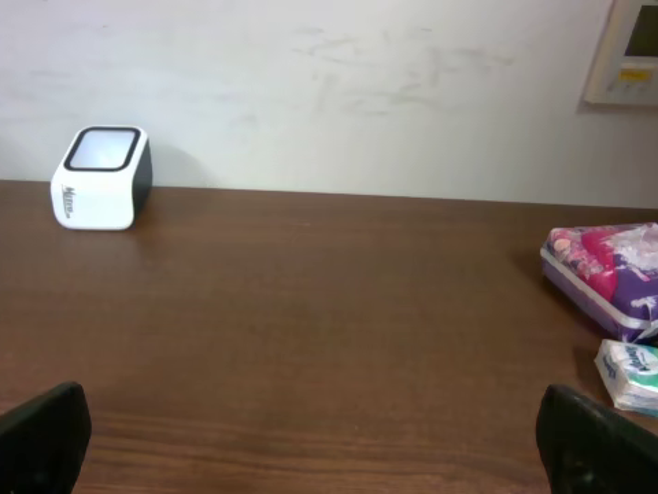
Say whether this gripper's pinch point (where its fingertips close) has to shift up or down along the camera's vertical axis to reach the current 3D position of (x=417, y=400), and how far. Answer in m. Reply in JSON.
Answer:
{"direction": "down", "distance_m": 0.073}

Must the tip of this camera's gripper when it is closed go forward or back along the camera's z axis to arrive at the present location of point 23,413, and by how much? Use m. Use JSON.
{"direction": "back", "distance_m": 0.020}

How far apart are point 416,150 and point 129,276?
39.0 cm

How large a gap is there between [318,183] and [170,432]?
0.410 m

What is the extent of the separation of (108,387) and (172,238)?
21.8 cm

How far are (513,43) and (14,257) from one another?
23.84 inches

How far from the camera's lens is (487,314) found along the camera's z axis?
1.336 ft

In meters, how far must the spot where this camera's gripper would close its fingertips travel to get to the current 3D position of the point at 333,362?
0.253

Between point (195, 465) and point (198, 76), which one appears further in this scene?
point (198, 76)

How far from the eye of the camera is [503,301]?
1.405 ft

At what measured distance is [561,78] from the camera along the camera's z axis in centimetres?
55.6

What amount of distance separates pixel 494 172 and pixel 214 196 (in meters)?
0.382

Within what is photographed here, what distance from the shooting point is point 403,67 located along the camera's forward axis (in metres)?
0.549

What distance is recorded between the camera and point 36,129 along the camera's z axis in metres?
0.577

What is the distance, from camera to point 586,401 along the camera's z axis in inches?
3.31

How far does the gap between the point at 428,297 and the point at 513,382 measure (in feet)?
0.367

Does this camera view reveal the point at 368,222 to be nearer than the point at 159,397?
No

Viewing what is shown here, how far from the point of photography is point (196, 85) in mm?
555

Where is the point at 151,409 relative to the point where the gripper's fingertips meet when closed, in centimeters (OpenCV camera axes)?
(-11.4, 7.4, 19.7)

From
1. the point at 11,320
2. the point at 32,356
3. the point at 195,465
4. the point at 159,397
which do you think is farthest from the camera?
the point at 11,320

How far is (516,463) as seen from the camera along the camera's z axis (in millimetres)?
279

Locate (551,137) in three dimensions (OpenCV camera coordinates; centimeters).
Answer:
(29.0, -14.2, 59.2)

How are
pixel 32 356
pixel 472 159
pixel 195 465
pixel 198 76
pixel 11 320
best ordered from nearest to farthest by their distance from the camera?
pixel 195 465 < pixel 32 356 < pixel 11 320 < pixel 198 76 < pixel 472 159

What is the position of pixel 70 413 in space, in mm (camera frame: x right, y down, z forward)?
(-52, 34, 87)

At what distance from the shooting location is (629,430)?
0.241 feet

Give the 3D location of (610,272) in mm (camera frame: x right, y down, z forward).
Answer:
(229, 21, 371)

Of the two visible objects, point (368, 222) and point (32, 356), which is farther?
point (368, 222)
